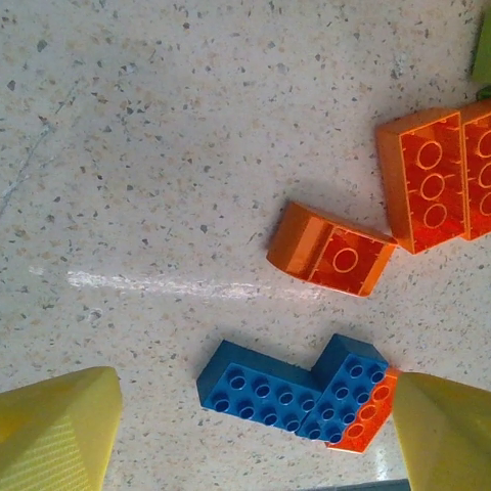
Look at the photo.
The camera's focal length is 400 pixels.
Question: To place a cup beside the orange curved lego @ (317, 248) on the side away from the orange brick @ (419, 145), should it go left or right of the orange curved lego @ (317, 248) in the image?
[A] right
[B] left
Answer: B

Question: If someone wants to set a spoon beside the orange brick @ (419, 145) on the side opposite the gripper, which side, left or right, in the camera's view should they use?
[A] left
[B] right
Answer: B

